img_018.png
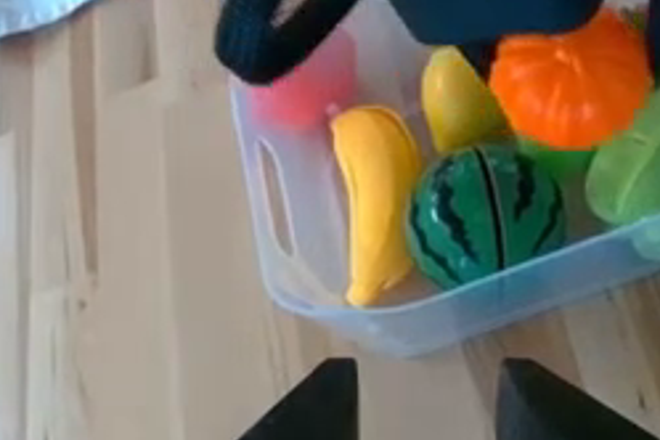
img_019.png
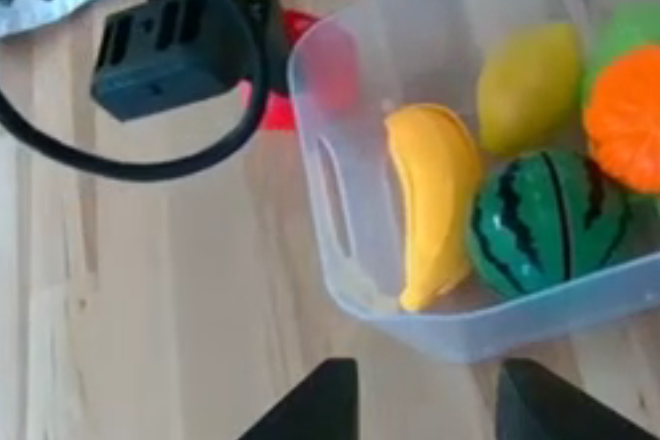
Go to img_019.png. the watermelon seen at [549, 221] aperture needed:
5.8 cm
